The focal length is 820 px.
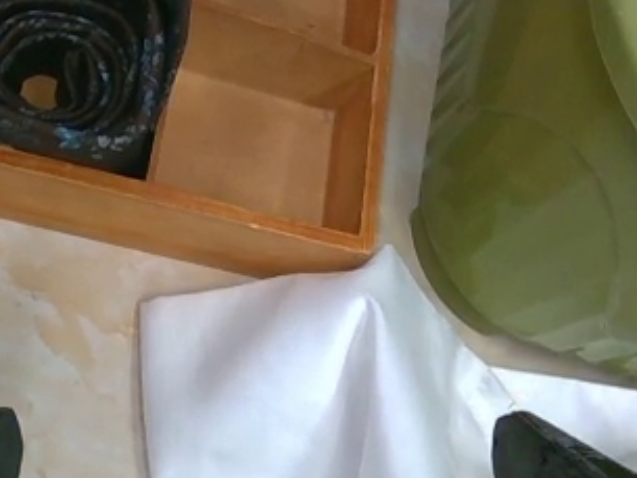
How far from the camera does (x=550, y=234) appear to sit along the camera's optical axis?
0.290m

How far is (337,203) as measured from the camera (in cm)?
35.1

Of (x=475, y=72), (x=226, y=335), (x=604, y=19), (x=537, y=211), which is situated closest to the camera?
(x=604, y=19)

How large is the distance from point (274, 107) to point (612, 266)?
6.59 inches

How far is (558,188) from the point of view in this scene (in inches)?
10.84

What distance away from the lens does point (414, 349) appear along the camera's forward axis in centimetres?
30.8

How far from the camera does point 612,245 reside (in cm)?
27.0

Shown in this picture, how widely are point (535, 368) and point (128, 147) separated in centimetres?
21.5

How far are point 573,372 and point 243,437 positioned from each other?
172mm

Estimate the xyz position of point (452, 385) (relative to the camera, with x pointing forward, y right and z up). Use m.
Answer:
(0.342, 0.056, -0.062)

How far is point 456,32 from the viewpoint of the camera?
0.393 meters

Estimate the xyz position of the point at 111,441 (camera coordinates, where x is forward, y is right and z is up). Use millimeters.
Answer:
(299, -79, -77)

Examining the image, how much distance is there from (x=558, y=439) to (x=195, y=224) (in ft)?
0.660

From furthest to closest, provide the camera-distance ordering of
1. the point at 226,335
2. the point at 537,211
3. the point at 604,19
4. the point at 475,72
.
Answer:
the point at 475,72 → the point at 226,335 → the point at 537,211 → the point at 604,19

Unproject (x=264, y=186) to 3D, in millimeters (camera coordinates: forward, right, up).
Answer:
(360, -24, 22)

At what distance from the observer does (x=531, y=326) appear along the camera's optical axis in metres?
0.338

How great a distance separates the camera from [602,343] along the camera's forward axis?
0.333 metres

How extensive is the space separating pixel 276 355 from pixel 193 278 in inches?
2.29

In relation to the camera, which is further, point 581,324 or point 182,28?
point 581,324

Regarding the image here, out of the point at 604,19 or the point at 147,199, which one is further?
the point at 147,199

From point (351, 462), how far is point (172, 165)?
145mm

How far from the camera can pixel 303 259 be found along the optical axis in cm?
32.4

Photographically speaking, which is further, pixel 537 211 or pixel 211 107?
pixel 211 107
